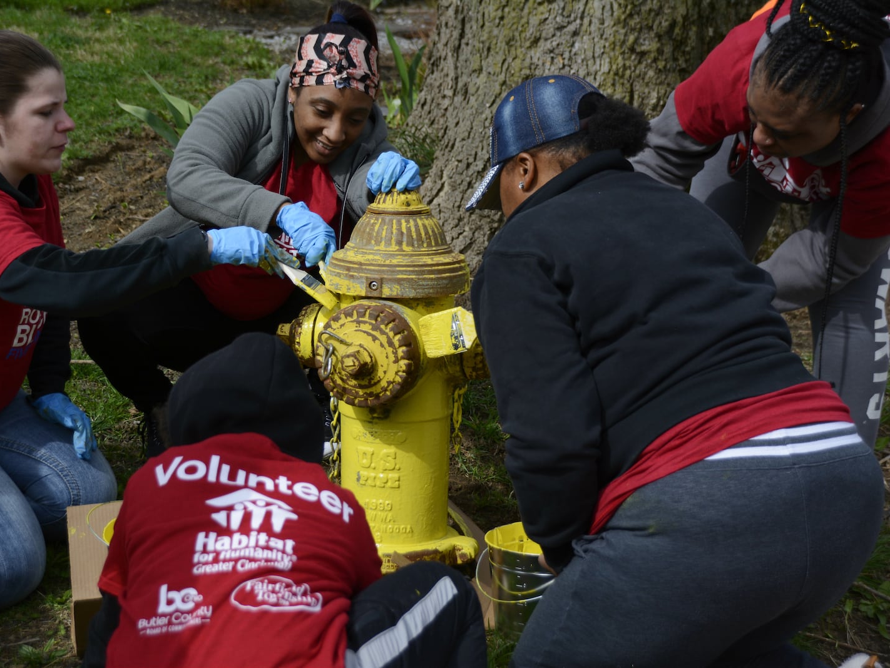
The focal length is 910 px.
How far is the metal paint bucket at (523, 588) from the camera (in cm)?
223.6
